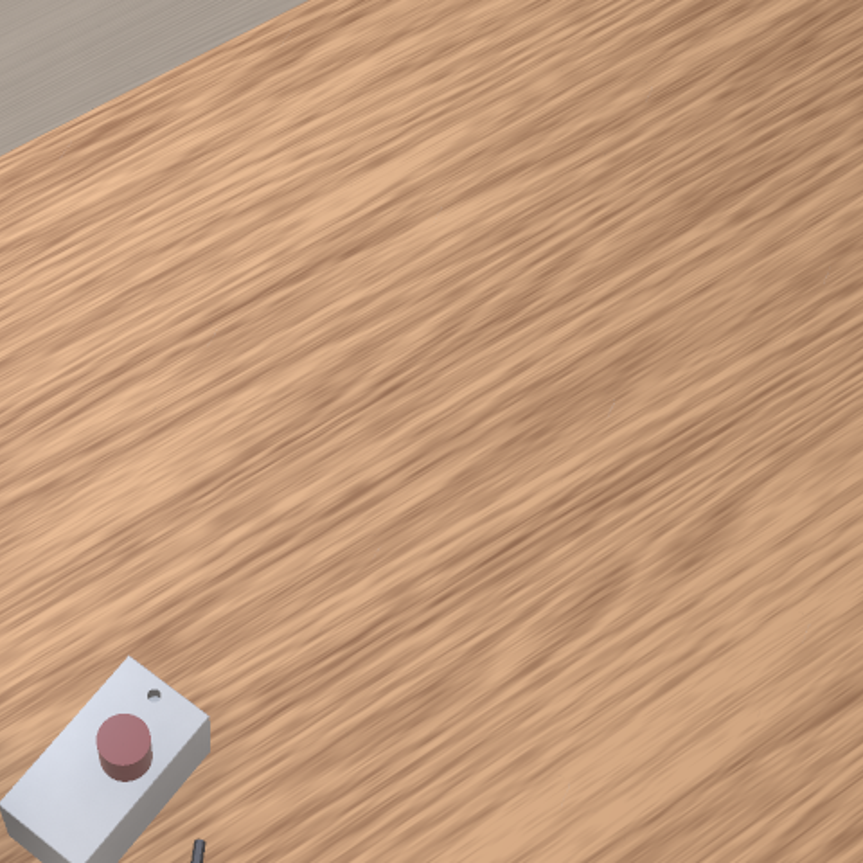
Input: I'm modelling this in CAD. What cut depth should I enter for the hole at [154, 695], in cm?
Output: 1.0 cm
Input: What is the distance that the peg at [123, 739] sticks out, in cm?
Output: 2.5 cm
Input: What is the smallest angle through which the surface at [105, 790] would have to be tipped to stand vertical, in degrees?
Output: 90°
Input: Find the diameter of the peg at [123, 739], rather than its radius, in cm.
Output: 2.7 cm
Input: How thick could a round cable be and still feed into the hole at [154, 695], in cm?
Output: 0.7 cm
